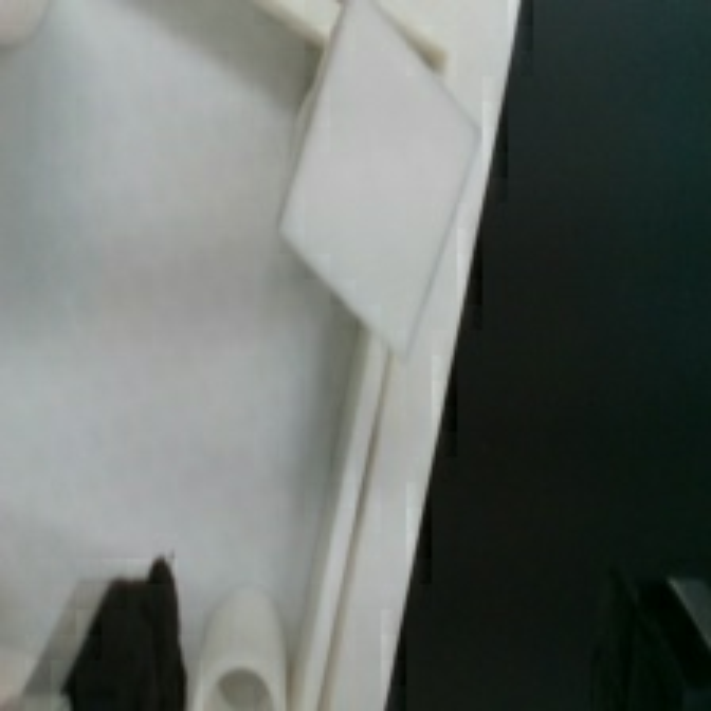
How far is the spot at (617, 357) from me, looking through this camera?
0.21 metres.
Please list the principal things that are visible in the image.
Flat white piece, white tubular piece, pale surface with raised edge, dark shapes
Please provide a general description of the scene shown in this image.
The view shows a pale surface with a raised white edge running along one side, beyond which lies a very dark area. A flat, four-cornered white piece rests across the edge, and a white tubular piece with an open end lies near the bottom. Dark shapes that may belong to the gripper intrude at the lower part of the frame.
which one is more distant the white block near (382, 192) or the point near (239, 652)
The point near (239, 652).
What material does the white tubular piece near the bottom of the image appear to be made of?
It appears to be made of plastic.
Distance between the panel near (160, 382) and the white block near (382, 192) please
0.12 metres.
